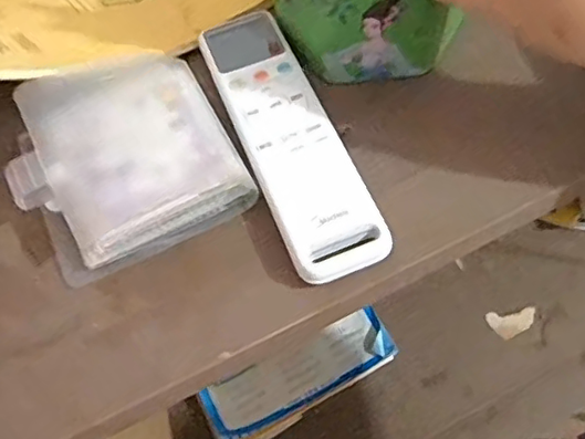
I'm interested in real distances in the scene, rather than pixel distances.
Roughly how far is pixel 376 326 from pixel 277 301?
355 millimetres

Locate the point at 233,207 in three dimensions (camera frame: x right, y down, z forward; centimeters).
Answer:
(-2.8, -0.6, 32.4)

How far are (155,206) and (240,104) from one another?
7.0 centimetres

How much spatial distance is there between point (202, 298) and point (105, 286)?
1.85 inches

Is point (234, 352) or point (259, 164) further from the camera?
point (259, 164)

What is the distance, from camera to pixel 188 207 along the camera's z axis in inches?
12.44

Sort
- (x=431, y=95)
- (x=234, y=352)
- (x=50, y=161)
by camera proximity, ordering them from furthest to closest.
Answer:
(x=431, y=95) > (x=50, y=161) > (x=234, y=352)

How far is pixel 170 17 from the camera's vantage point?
1.315 feet

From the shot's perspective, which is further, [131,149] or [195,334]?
[131,149]

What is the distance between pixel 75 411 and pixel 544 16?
0.828 ft

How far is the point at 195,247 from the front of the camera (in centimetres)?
31.9

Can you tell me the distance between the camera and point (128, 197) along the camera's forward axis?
313mm

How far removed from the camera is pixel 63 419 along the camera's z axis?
11.04 inches

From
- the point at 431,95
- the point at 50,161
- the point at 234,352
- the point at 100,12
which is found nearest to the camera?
the point at 234,352

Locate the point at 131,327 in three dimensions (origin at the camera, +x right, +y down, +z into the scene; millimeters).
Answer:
(-72, 49, 299)

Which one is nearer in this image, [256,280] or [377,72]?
[256,280]

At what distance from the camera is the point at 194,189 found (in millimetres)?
315

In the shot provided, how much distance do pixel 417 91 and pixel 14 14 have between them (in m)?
0.242

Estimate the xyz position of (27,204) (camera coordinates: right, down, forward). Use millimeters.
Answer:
(-123, -7, 317)

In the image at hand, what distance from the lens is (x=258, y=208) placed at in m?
0.323

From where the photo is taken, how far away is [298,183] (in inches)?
12.23

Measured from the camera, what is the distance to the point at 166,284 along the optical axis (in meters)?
0.310
